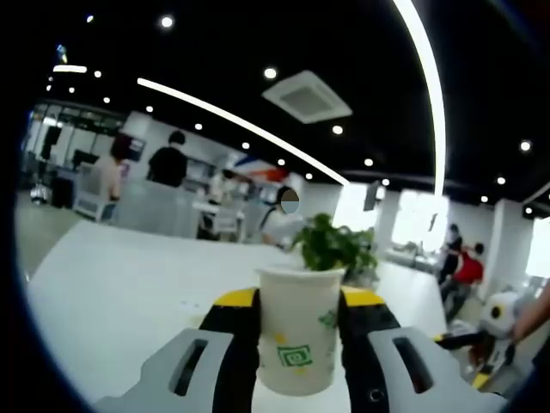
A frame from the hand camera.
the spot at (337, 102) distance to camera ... 2.0 metres
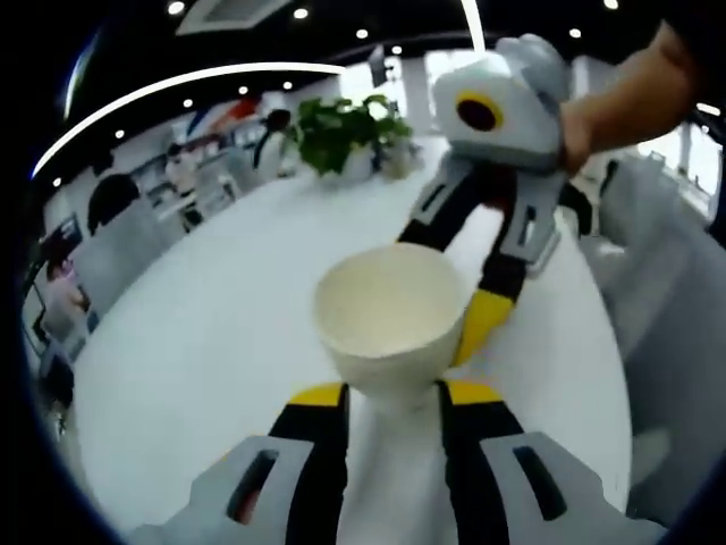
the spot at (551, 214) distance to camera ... 0.1 metres
